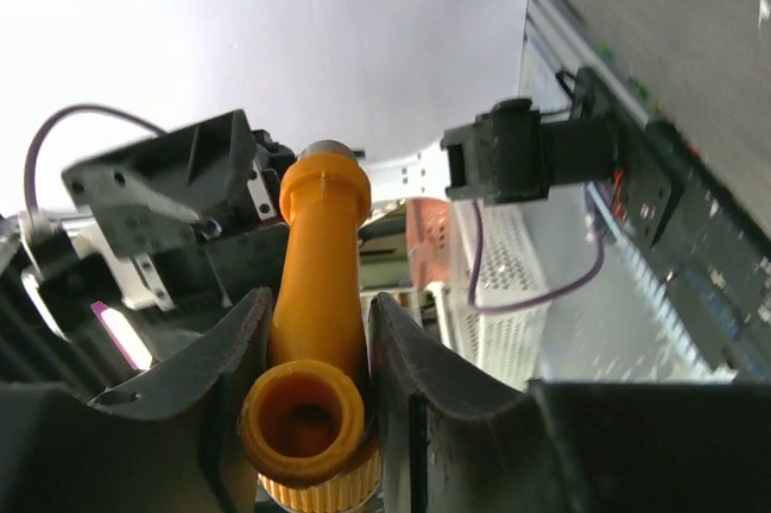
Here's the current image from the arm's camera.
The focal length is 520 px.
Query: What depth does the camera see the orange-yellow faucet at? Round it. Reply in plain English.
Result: It's roughly 4 inches from the lens.
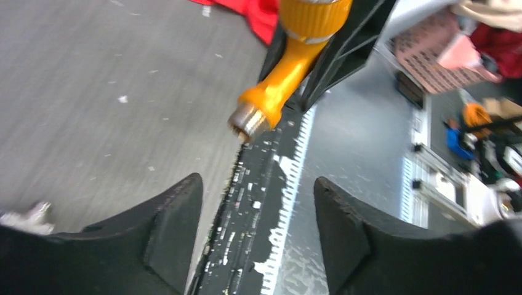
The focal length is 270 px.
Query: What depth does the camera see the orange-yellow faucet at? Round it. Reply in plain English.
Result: It's roughly 5 inches from the lens.
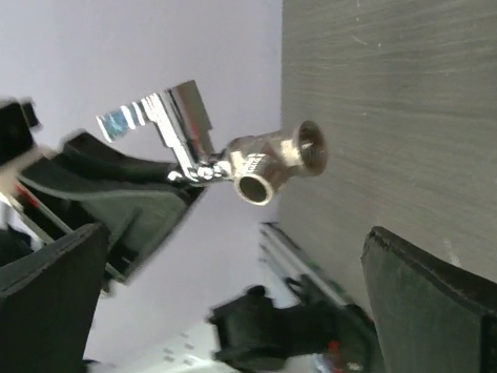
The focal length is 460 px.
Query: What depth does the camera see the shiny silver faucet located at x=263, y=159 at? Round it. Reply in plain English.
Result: It's roughly 8 inches from the lens.
